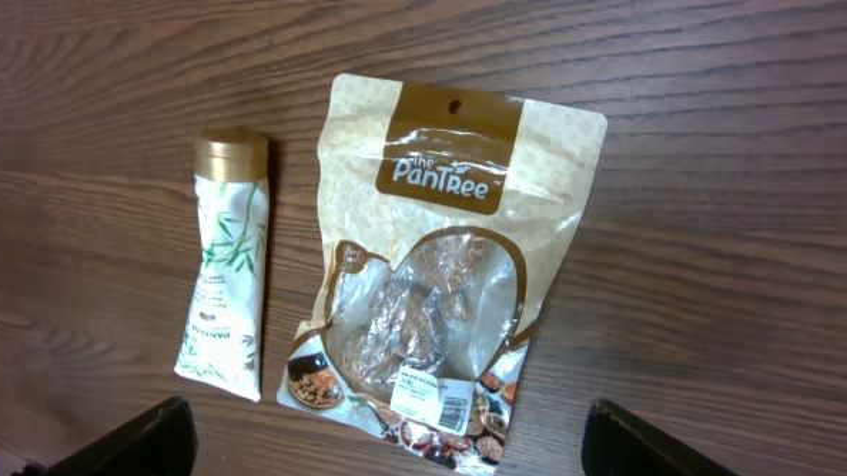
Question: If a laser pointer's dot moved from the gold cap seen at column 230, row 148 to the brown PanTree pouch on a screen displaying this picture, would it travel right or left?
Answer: Right.

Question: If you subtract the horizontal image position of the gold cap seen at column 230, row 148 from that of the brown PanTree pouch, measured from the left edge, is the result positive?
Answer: Yes.

